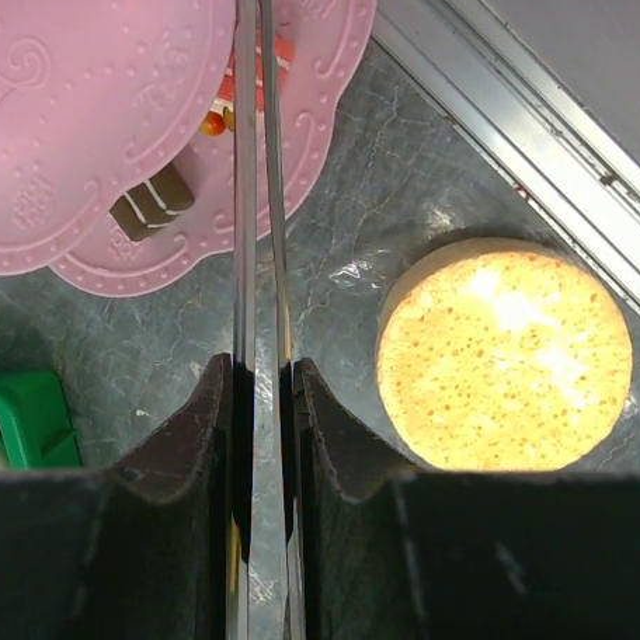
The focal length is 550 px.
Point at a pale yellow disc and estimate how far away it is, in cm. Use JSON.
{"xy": [507, 355], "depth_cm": 23.5}
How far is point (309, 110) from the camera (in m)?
0.245
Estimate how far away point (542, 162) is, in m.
0.257
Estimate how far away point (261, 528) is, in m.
0.332
